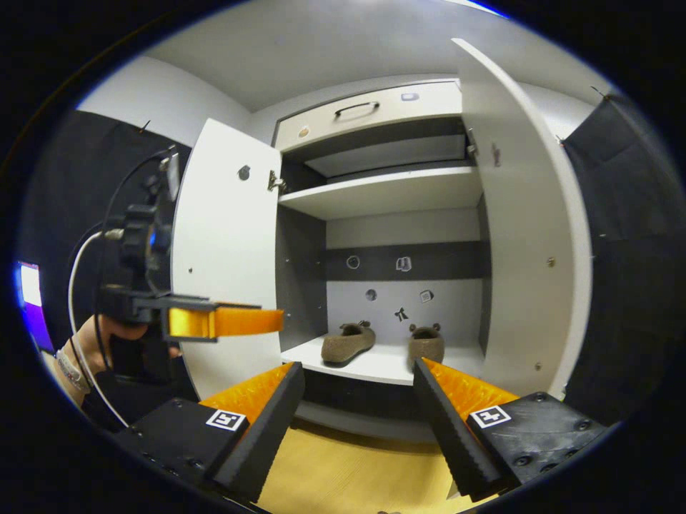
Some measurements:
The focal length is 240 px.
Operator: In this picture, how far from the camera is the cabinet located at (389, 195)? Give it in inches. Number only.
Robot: 21.3
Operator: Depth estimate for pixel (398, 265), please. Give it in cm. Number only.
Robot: 66.6
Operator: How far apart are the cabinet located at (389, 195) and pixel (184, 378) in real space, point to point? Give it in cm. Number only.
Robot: 104.3
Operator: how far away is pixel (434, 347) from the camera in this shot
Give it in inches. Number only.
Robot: 14.7
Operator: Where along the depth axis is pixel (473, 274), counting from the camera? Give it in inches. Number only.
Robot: 22.2
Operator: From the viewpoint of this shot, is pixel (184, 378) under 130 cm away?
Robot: Yes.
